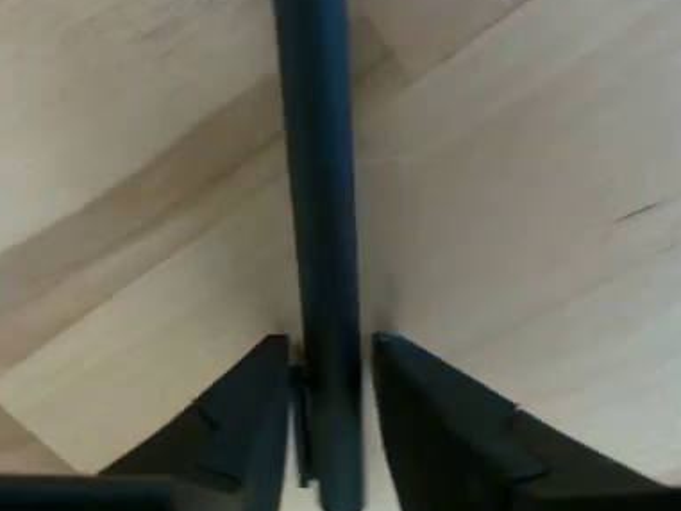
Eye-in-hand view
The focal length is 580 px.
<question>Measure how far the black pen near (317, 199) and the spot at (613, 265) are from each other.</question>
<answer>47 mm.</answer>
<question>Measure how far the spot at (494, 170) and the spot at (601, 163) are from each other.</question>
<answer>15 mm.</answer>
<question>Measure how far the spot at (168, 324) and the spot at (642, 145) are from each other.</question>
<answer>76 mm.</answer>
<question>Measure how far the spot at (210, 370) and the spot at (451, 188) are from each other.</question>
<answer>51 mm.</answer>
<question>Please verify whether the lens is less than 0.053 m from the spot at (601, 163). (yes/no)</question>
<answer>No.</answer>
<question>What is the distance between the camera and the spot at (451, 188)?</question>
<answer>88 mm.</answer>
